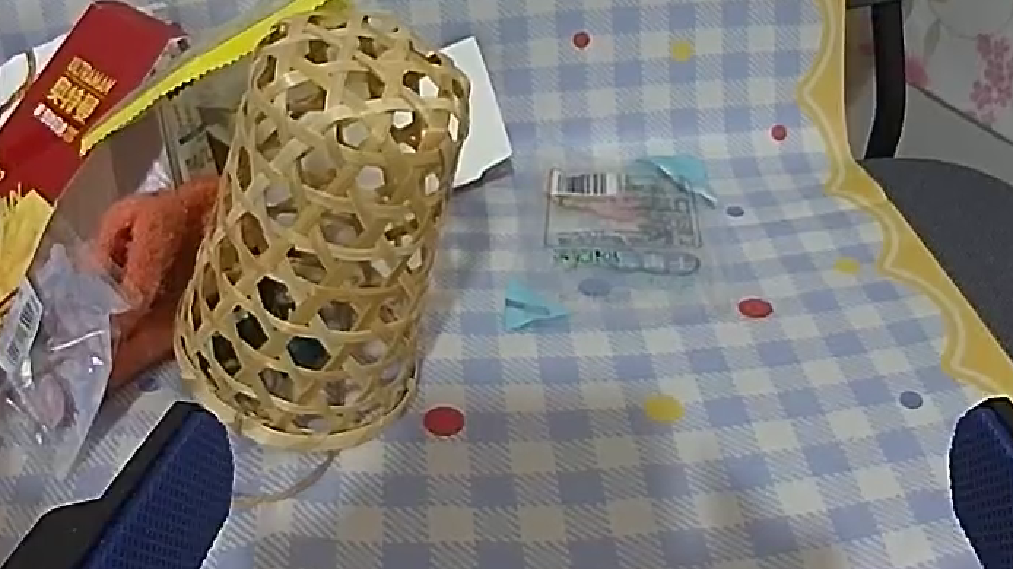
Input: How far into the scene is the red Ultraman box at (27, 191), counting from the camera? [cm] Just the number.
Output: 31.5
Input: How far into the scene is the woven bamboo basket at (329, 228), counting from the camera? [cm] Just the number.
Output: 24.8
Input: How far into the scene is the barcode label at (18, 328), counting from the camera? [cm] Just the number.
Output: 28.8
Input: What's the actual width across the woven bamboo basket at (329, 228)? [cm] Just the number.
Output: 7.2
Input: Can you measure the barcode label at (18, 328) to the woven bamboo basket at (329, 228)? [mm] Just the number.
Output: 156
